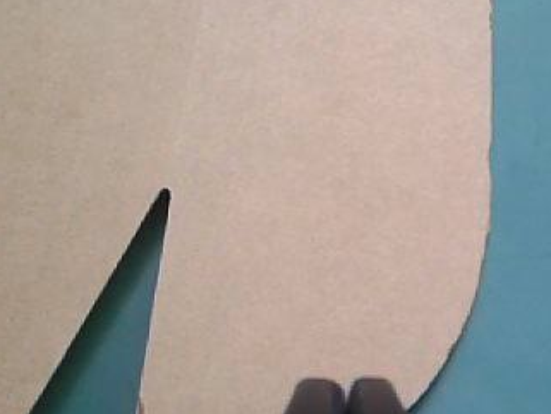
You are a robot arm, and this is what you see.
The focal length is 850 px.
**Question:** Distance from camera to the cut notch at (138, 299): does it exceed 0.2 m? Yes or no?
**Answer:** yes

**Question:** How much distance separates the camera from the spot at pixel (284, 406)? In m, please. Number only.
**Answer:** 0.234

**Question:** Camera distance of the spot at pixel (86, 407)? In m, please. Number only.
**Answer:** 0.238

**Question:** How far is the spot at pixel (170, 19) located from the cut notch at (138, 299)? In m, please. Number only.
**Answer:** 0.103

**Question:** How far off is the spot at pixel (251, 122) from the spot at pixel (86, 407)? In m, please. Number only.
**Answer:** 0.102

